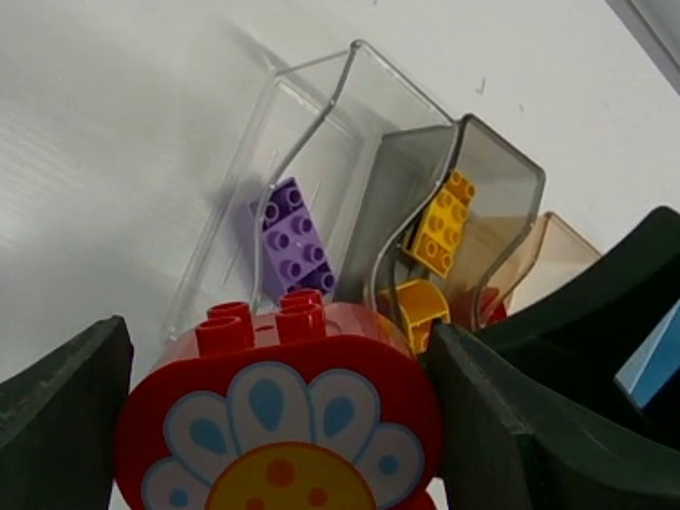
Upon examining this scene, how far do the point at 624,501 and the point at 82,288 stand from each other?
280 mm

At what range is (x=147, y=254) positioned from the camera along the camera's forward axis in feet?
1.058

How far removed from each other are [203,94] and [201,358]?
238mm

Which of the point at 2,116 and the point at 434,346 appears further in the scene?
the point at 2,116

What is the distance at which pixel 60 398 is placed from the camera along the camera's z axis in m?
0.104

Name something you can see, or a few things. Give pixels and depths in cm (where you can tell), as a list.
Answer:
- purple brick [295, 237]: 35.1 cm
- tan bin [552, 252]: 46.1 cm
- smoky grey bin [503, 174]: 42.4 cm
- clear bin [308, 138]
- light blue bin [664, 348]: 57.5 cm
- red brick [277, 472]: 13.0 cm

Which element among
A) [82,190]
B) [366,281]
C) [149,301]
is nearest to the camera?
[82,190]

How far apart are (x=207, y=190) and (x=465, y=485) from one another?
251 millimetres

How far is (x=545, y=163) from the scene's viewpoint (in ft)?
1.742

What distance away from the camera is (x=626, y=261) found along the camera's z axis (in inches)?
7.88

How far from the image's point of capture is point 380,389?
0.128m

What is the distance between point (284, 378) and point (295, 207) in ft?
0.743

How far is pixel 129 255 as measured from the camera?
317 millimetres

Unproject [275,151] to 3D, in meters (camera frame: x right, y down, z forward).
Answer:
(-0.034, -0.054, 0.369)

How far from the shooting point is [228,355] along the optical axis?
12.6 cm

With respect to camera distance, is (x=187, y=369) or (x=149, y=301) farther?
(x=149, y=301)

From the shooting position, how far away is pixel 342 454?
0.130 metres

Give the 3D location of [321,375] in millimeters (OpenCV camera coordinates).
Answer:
(-3, 21, 127)
